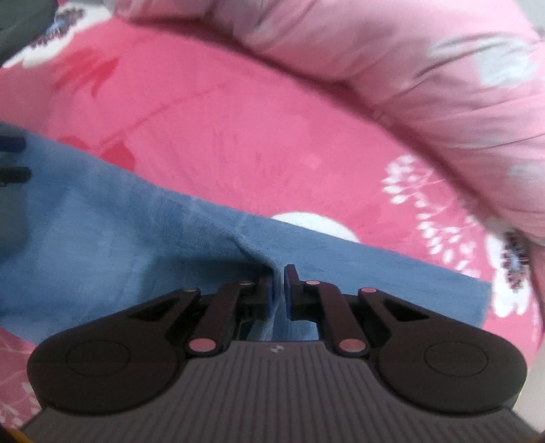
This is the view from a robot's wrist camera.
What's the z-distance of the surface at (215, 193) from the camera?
19.6cm.

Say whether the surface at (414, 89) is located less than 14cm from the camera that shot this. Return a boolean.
False

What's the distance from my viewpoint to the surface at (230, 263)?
14.9cm.

